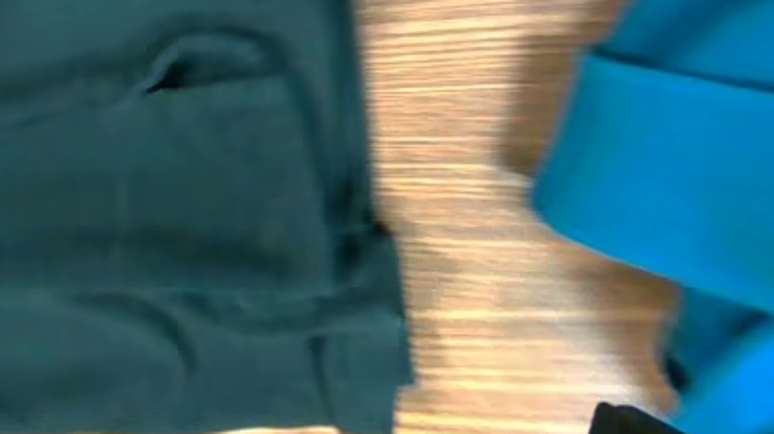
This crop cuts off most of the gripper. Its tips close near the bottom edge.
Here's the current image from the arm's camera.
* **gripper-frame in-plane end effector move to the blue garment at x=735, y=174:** 0.100 metres right; 0.017 metres up.
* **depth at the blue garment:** 0.143 metres.
